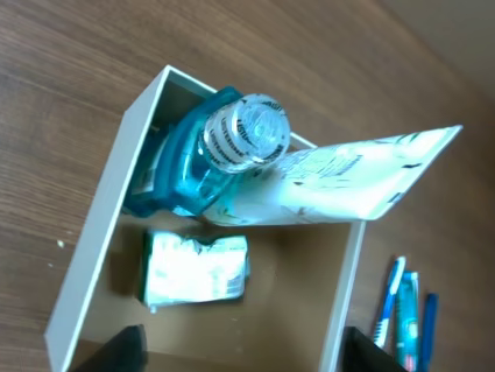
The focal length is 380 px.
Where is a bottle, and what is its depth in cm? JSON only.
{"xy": [228, 138], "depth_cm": 17.1}
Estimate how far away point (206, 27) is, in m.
0.35
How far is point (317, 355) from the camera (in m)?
0.30
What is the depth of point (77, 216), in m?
0.29
